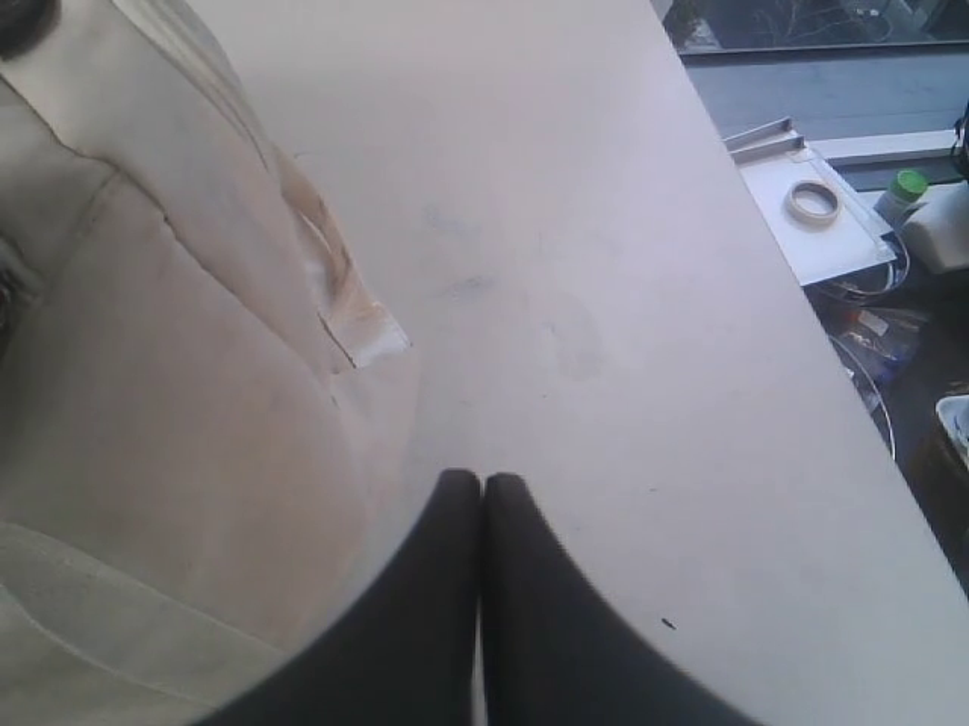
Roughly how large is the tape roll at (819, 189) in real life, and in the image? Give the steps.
Real span ~ 9.7 cm
Edge pixels: (787, 194), (839, 211)
Span in pixels = sqrt((839 - 787)**2 + (211 - 194)**2) = 55 px
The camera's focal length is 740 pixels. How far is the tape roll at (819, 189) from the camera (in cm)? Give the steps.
Distance = focal length * real span / span in pixels = 740 * 9.7 / 55 = 130.5 cm
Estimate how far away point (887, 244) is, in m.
1.34
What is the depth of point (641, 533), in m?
0.34
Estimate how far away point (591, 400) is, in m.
0.38
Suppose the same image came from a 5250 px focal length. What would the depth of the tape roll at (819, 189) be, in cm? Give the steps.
Distance = focal length * real span / span in pixels = 5250 * 9.7 / 55 = 925.9 cm
